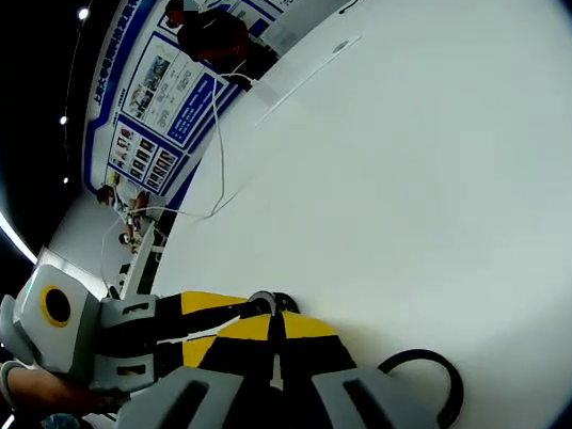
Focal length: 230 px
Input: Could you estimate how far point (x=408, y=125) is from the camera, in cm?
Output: 13.5 centimetres
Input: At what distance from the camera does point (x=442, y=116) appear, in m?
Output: 0.113 metres
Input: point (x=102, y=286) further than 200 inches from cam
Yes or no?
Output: No
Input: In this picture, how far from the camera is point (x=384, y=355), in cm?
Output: 8.2 centimetres
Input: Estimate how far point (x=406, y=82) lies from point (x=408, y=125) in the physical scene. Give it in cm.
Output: 5.9 centimetres
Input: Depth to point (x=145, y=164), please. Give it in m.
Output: 2.747 metres
